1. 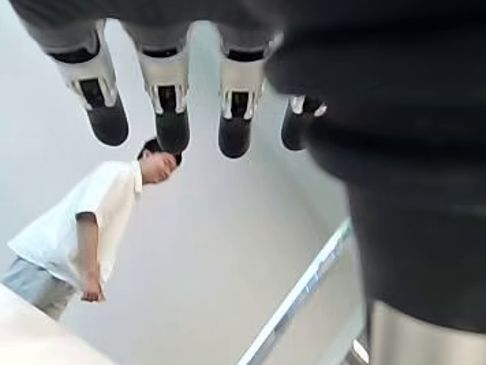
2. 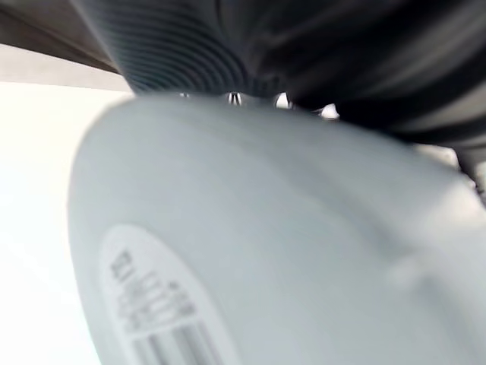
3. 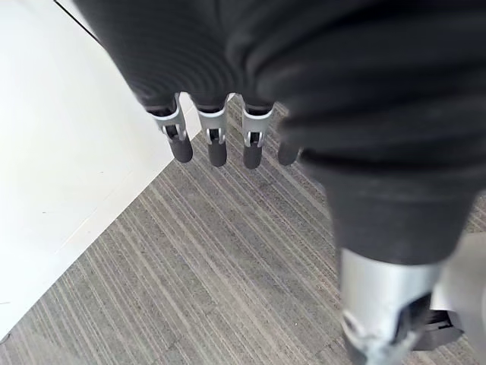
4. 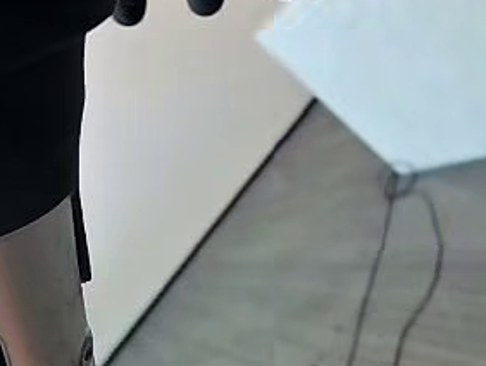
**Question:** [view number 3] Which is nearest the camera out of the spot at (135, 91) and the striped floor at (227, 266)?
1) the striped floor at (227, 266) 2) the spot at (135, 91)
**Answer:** 2)

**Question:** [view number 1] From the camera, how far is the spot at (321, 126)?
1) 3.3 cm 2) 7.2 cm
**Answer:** 2)

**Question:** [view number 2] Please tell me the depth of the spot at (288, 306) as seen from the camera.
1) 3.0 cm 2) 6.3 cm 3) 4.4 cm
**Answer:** 2)

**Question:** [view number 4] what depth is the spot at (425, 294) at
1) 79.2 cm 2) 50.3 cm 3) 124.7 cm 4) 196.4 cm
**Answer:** 3)

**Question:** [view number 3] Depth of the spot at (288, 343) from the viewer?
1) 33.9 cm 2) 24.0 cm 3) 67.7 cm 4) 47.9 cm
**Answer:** 4)

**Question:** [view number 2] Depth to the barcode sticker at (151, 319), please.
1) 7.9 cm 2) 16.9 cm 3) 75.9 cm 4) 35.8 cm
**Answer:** 2)

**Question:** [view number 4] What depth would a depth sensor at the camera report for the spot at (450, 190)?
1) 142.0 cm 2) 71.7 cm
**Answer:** 1)

